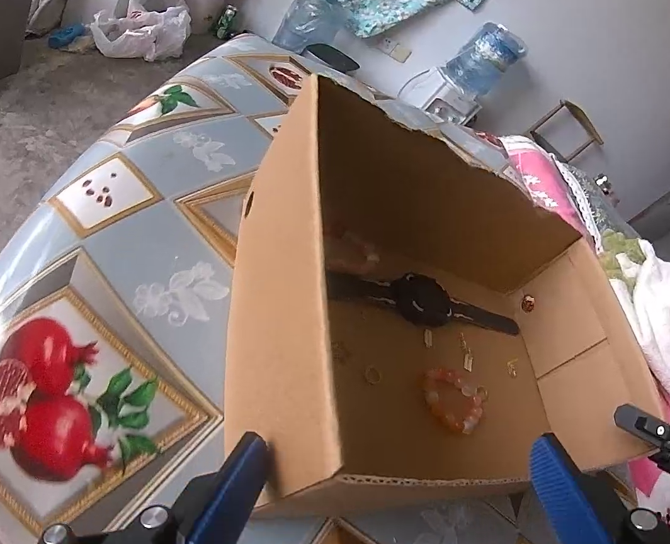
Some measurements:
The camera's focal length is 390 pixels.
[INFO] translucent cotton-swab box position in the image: not visible
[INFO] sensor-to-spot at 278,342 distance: 5 inches
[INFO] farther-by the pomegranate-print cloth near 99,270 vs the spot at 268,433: 3 inches
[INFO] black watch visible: YES
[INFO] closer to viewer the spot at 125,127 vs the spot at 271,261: the spot at 271,261
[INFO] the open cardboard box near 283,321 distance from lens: 5 inches
